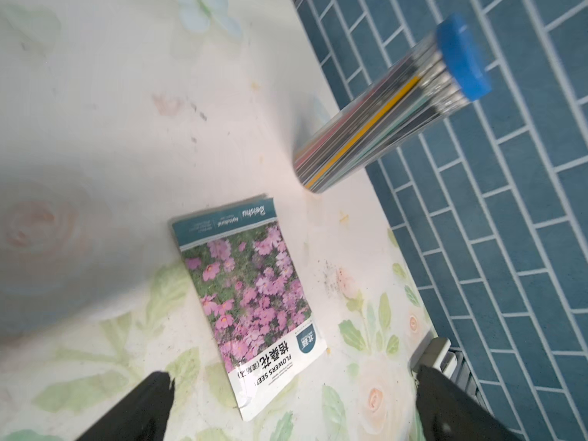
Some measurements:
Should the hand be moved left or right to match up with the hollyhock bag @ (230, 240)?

Left.

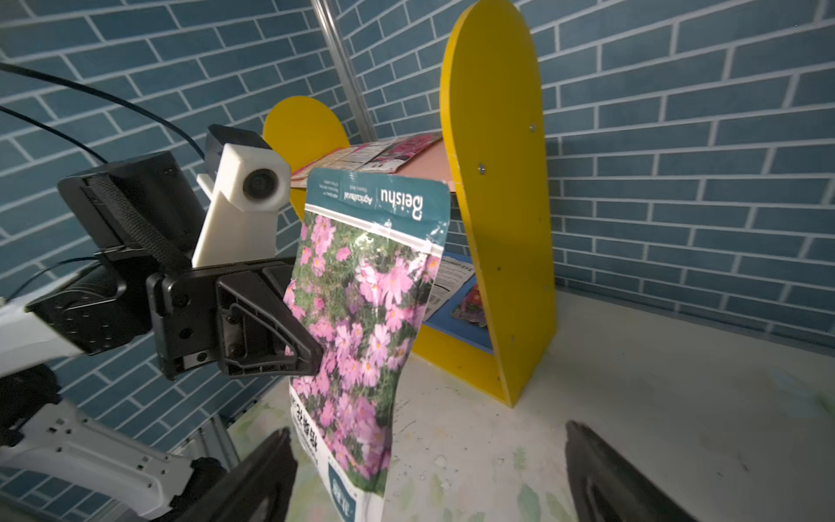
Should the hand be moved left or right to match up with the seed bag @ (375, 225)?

Left.

